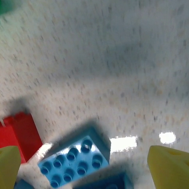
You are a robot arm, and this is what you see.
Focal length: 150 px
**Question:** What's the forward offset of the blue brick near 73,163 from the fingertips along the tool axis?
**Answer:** 3.0 cm

